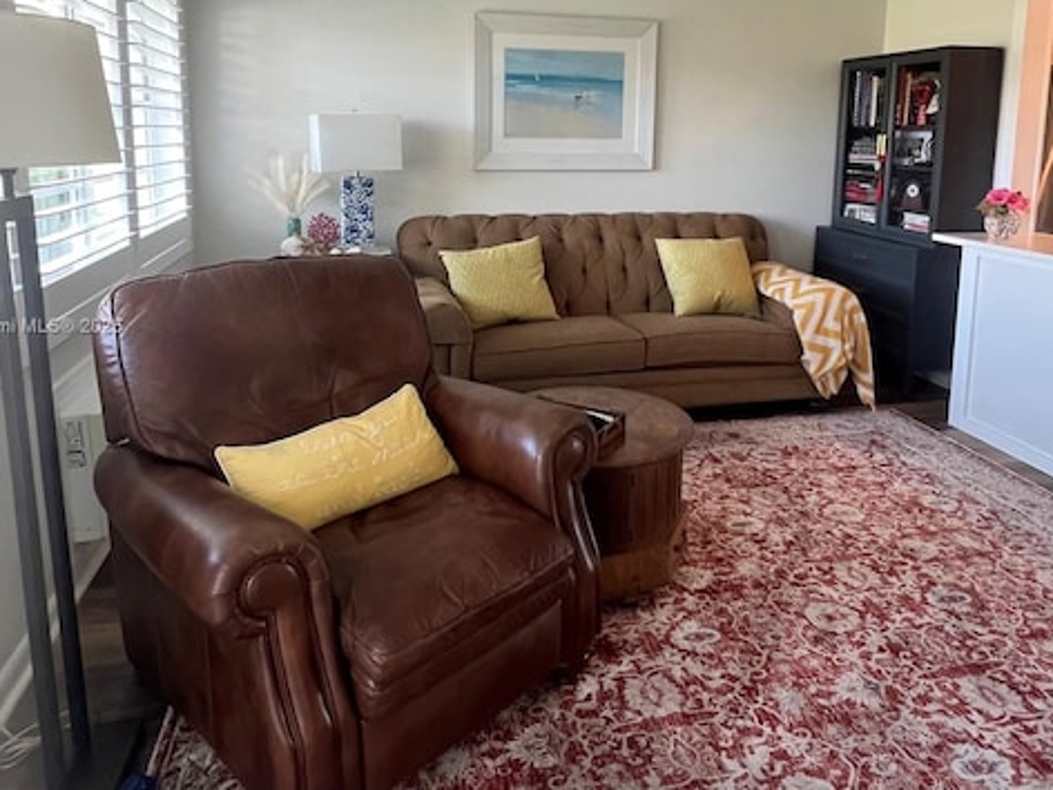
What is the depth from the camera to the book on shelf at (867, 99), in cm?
498.8
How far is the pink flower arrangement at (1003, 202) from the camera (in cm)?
384.0
